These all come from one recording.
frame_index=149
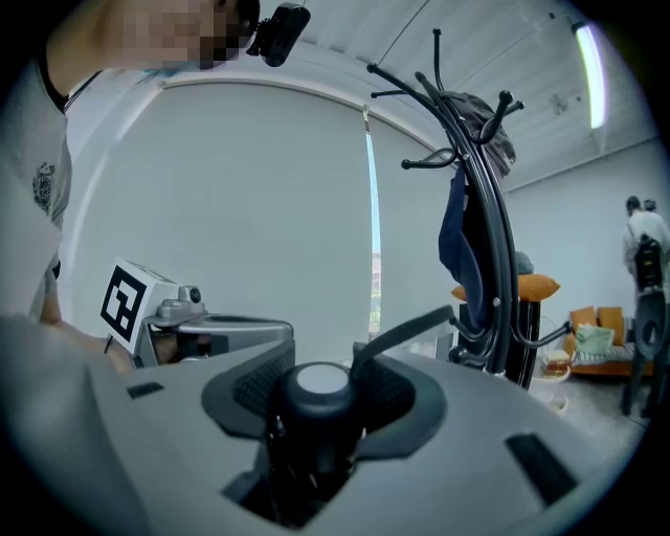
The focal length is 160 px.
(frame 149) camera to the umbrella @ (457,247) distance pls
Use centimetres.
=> 20.6
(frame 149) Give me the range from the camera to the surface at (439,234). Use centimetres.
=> 24.9
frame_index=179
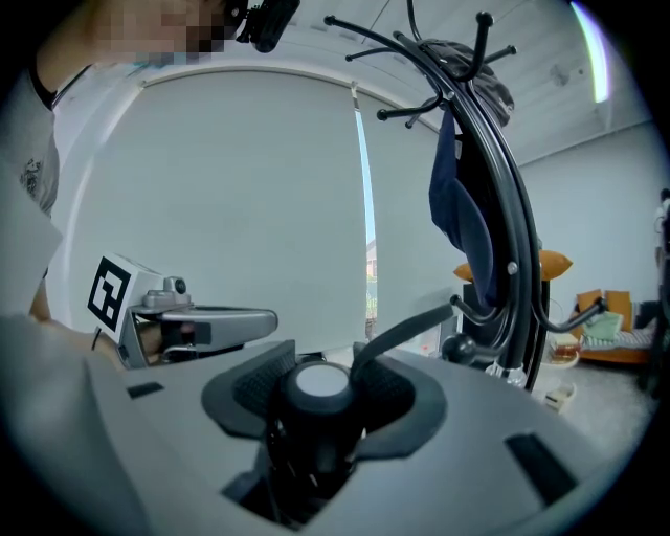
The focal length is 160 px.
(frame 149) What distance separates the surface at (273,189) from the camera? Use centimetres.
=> 68.6
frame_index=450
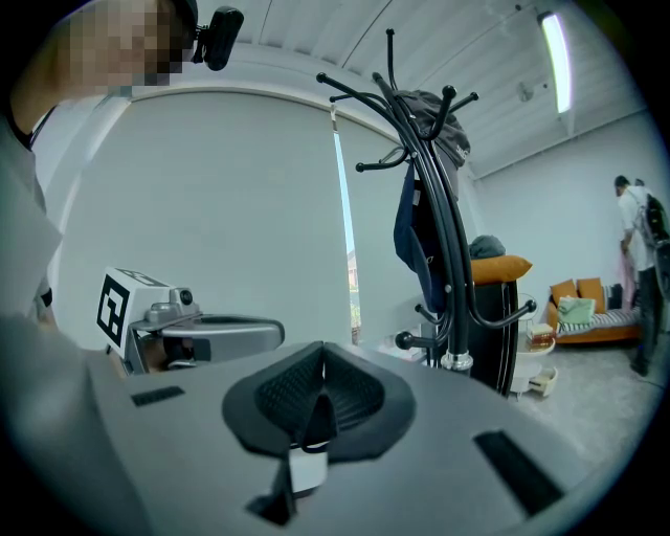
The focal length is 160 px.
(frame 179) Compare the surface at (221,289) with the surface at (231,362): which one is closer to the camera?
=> surface at (231,362)
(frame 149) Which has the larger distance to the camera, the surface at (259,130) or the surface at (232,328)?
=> surface at (259,130)
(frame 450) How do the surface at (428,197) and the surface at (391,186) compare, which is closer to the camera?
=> surface at (428,197)
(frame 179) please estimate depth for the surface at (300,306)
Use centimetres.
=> 64.5
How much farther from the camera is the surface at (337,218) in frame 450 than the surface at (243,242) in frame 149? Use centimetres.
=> 26.5
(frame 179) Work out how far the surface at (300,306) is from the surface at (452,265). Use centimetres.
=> 109.0
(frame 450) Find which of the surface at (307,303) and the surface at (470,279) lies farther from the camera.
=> surface at (307,303)
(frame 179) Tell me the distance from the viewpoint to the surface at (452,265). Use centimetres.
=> 98.4
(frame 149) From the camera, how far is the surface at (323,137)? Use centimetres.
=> 82.6
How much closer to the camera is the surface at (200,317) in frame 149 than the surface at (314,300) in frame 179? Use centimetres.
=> 52.8
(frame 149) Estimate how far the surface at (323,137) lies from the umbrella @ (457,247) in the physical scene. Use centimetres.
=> 102.4
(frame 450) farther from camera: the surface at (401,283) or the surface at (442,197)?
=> surface at (401,283)
